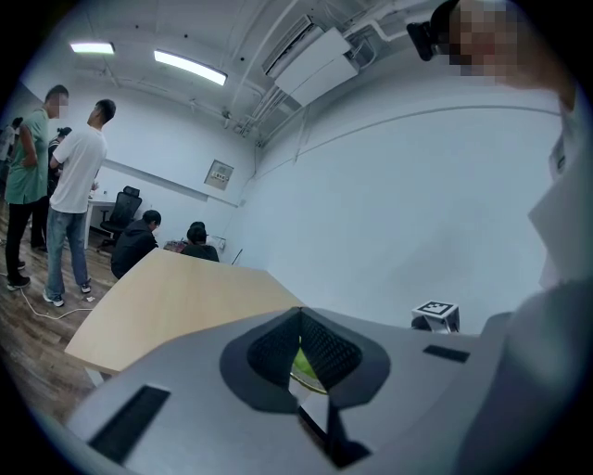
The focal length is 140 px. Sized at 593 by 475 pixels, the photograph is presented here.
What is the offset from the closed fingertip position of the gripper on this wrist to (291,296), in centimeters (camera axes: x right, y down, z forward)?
(-4.1, 36.0, 84.4)

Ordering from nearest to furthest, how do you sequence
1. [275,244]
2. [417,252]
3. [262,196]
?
[417,252], [275,244], [262,196]

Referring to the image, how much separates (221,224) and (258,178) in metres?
1.332

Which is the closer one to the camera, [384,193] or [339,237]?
[384,193]

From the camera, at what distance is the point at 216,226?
9.594ft

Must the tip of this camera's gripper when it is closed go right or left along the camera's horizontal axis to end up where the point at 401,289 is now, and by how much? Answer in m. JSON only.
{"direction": "right", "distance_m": 0.443}

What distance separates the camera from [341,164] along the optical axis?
3.260 feet

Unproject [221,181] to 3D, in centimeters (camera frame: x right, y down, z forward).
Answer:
(-167.4, -129.1, 282.2)

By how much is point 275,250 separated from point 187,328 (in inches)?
42.39

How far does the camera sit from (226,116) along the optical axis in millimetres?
1962

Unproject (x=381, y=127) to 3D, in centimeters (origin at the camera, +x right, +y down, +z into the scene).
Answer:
(61.5, -80.2, 76.1)

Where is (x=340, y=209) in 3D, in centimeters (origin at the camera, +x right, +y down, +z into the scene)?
(29.5, -19.4, 89.4)

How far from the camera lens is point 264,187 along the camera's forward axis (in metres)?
2.234

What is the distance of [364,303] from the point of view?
0.606m

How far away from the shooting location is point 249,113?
7.225 ft

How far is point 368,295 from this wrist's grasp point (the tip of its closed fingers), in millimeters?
641

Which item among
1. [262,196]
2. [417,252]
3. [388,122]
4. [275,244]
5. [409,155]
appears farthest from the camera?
[262,196]

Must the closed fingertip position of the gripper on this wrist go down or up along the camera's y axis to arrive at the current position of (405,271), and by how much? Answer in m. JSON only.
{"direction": "down", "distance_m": 0.089}

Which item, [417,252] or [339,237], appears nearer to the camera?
[417,252]

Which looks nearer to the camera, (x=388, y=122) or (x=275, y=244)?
(x=388, y=122)

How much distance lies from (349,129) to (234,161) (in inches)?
110.65

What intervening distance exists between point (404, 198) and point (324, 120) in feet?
5.156

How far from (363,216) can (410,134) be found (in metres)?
0.601

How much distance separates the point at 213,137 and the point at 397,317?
4.046 metres

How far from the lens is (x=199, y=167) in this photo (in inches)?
98.12

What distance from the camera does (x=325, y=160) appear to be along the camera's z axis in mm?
1158

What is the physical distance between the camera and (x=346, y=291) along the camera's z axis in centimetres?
70.1
